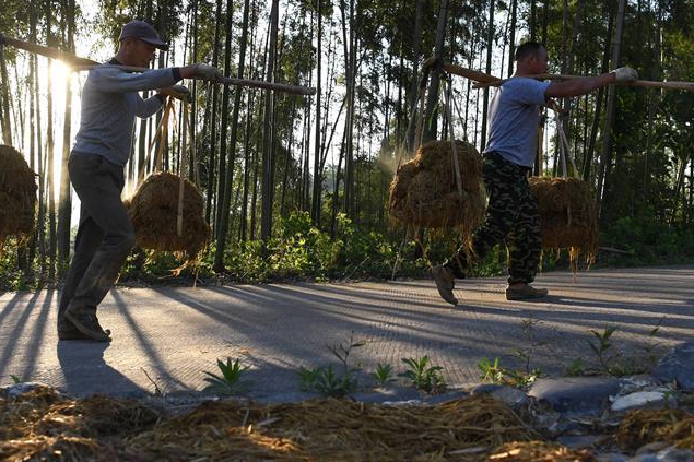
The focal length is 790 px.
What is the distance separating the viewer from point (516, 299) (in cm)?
657

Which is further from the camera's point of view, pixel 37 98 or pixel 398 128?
pixel 398 128

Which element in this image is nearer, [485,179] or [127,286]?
[485,179]

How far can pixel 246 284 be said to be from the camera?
33.9 feet

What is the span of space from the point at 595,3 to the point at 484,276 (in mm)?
12923

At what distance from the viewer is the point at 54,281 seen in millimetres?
10998

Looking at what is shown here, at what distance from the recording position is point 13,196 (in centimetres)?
531

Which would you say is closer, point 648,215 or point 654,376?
point 654,376

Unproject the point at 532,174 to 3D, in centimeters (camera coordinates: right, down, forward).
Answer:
(181, -56, 787)

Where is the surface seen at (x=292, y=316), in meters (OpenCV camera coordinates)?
(-0.42, 0.65, 6.08)

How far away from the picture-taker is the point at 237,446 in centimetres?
236

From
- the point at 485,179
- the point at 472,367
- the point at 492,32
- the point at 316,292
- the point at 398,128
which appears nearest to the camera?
the point at 472,367

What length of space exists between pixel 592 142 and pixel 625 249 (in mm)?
2720

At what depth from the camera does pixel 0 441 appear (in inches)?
93.5

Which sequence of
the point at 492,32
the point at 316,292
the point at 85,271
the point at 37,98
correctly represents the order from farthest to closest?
the point at 492,32, the point at 37,98, the point at 316,292, the point at 85,271

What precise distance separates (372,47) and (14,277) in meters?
14.3

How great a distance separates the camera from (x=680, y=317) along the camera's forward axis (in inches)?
211

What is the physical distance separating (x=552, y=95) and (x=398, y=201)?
140 cm

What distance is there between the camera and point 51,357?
4213 mm

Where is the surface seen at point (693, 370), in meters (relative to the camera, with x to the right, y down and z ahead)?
(1.27, 0.51, 3.05)

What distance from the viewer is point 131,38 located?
5.02 metres

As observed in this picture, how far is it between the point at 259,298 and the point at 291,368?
4.27 metres

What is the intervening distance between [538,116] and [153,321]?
11.0 ft
